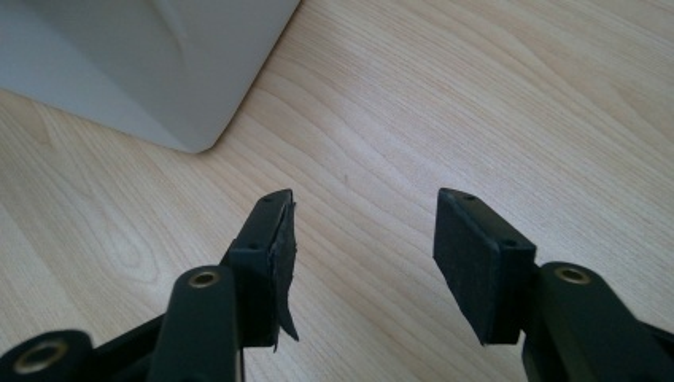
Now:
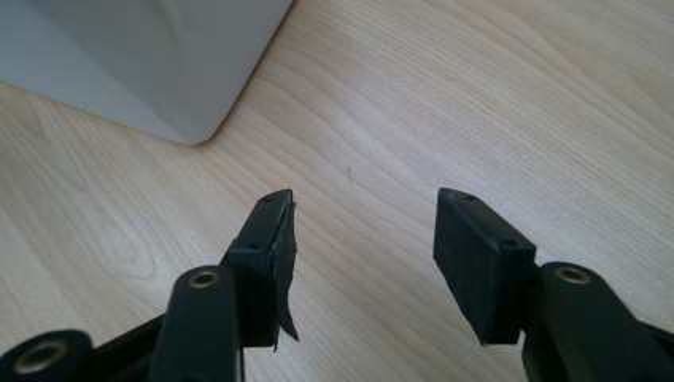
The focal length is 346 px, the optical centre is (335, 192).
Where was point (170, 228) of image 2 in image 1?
[173, 233]
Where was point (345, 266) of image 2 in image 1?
[342, 270]
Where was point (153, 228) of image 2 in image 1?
[156, 233]
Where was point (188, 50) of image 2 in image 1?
[192, 63]
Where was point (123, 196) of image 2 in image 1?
[127, 203]
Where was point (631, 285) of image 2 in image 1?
[615, 288]
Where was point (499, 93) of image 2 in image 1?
[490, 103]
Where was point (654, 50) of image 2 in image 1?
[635, 63]
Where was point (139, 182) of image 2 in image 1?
[142, 189]
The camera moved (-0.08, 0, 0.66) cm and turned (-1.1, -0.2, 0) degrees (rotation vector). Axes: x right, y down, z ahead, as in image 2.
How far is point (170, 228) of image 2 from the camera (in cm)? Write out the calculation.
Same point in image 1: (173, 233)
Lens distortion: small
With the camera's turn undone = (173, 233) rotated by (1.1, 0.2, 0) degrees = (175, 226)
Parallax in x = 175 - 170 = 5 px, too small to triangulate
Depth by eye ≈ 17.2 cm
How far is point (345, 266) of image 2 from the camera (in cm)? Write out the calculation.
Same point in image 1: (342, 270)
Lens distortion: small
With the camera's turn undone = (342, 270) rotated by (1.1, 0.2, 0) degrees = (343, 263)
Parallax in y = 263 - 266 = -3 px, too small to triangulate
Depth by eye ≈ 15.7 cm
